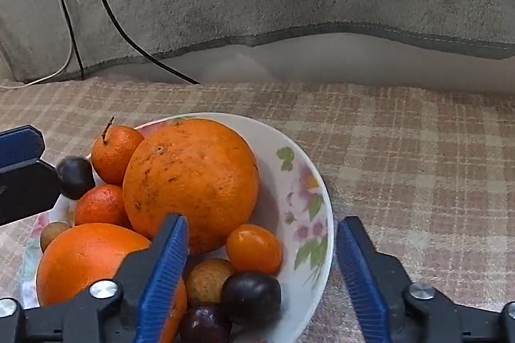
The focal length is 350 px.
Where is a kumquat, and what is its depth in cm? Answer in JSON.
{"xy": [252, 248], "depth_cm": 14.5}
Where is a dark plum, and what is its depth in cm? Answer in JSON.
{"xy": [74, 173], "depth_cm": 19.4}
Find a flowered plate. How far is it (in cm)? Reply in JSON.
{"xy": [301, 319], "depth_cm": 12.0}
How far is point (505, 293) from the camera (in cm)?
12.8
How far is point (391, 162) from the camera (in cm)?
20.7
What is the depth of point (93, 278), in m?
0.12
